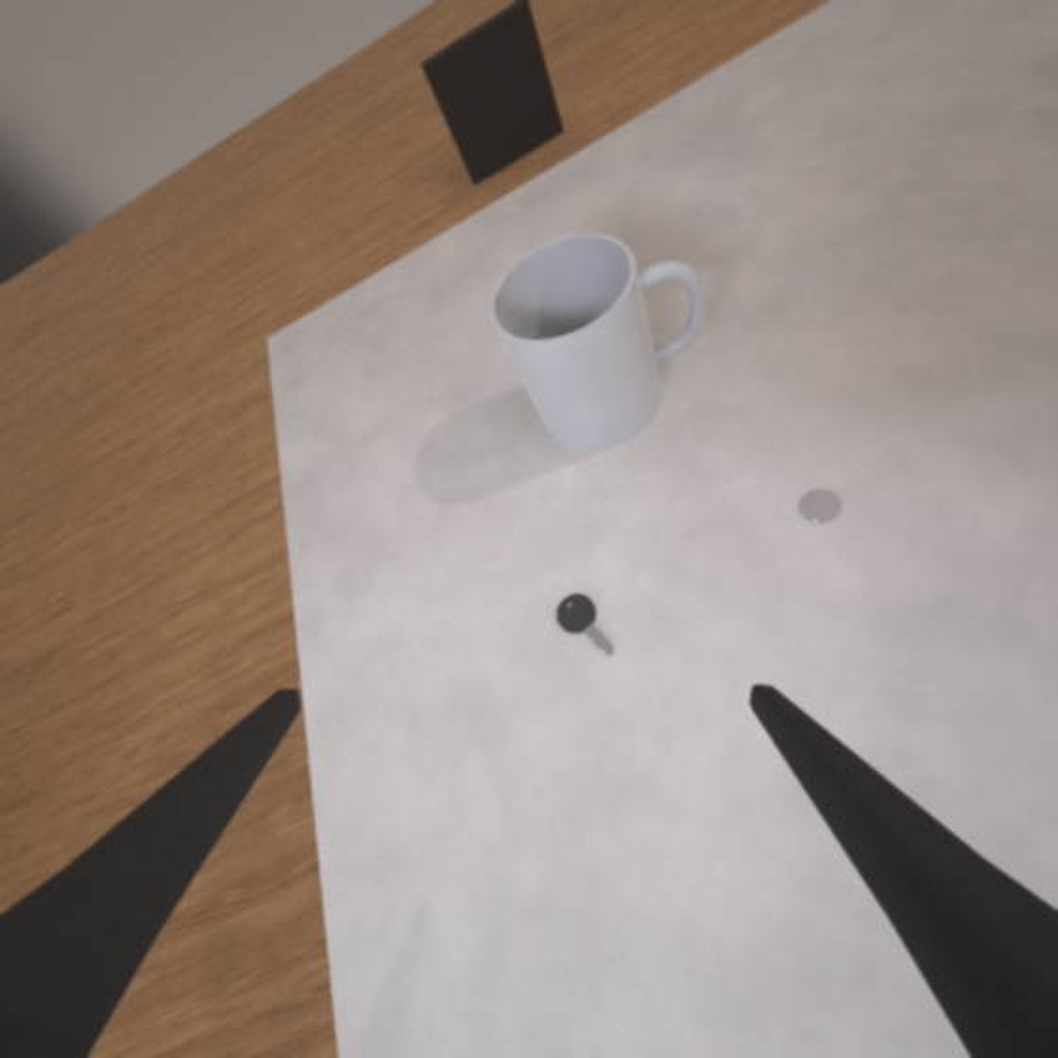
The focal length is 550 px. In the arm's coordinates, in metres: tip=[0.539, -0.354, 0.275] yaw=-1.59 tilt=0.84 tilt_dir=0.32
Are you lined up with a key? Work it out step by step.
Key: pixel (582, 620)
Going straight down, the gripper lands at: (652, 770)
Offset right in the picture ~ -0.031 m
Offset up in the picture ~ 0.080 m
Picture right, in the arm's axes = (cos(yaw), sin(yaw)) = (cos(-1.59), sin(-1.59)) = (-0.019, -1.000)
Picture up, in the arm's axes = (-sin(yaw), cos(yaw)) = (1.000, -0.019)
Move = offset right * picture right + offset up * picture up = -0.031 * (-0.019, -1.000) + 0.080 * (1.000, -0.019) = (0.081, 0.029) m
Target = tip + move = (0.539, -0.354) + (0.081, 0.029) = (0.620, -0.325) m
Length of the move = sqrt(0.081**2 + 0.029**2) = 0.086 m
Lined up (within 0.02 m)? 0.086 >= 0.02, so no
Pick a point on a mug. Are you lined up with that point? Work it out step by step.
Mug: pixel (603, 359)
Going straight down, the gripper lands at: (652, 770)
Offset right in the picture ~ 0.008 m, after correcting for the viewing angle (in raw pixels, the point is left of the landing spot)
Offset up in the picture ~ 0.203 m
Picture right, in the arm's axes = (cos(yaw), sin(yaw)) = (cos(-1.59), sin(-1.59)) = (-0.019, -1.000)
Picture up, in the arm's axes = (-sin(yaw), cos(yaw)) = (1.000, -0.019)
Move = offset right * picture right + offset up * picture up = 0.008 * (-0.019, -1.000) + 0.203 * (1.000, -0.019) = (0.203, -0.012) m
Target = tip + move = (0.539, -0.354) + (0.203, -0.012) = (0.742, -0.366) m
Length of the move = sqrt(0.203**2 + (-0.012)**2) = 0.203 m
Lined up (within 0.02 m)? 0.203 >= 0.02, so no
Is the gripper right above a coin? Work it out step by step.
Coin: pixel (820, 505)
Going straight down, the gripper lands at: (652, 770)
Offset right in the picture ~ 0.108 m
Offset up in the picture ~ 0.130 m
Picture right, in the arm's axes = (cos(yaw), sin(yaw)) = (cos(-1.59), sin(-1.59)) = (-0.019, -1.000)
Picture up, in the arm's axes = (-sin(yaw), cos(yaw)) = (1.000, -0.019)
Move = offset right * picture right + offset up * picture up = 0.108 * (-0.019, -1.000) + 0.130 * (1.000, -0.019) = (0.128, -0.110) m
Target = tip + move = (0.539, -0.354) + (0.128, -0.110) = (0.667, -0.464) m
Length of the move = sqrt(0.128**2 + (-0.110)**2) = 0.169 m
Lined up (within 0.02 m)? 0.169 >= 0.02, so no
